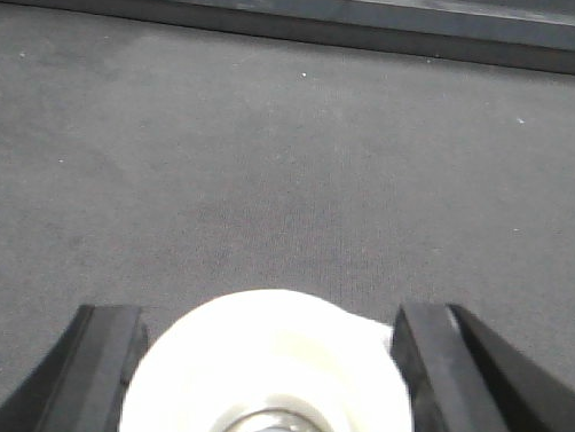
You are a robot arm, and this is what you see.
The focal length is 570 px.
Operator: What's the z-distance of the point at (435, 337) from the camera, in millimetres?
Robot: 101 mm
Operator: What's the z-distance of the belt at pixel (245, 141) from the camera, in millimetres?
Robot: 687 mm
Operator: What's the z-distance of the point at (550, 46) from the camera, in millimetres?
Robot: 900 mm
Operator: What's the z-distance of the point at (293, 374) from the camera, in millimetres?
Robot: 107 mm
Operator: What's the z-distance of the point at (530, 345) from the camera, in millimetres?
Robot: 487 mm
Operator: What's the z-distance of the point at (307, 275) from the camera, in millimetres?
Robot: 525 mm
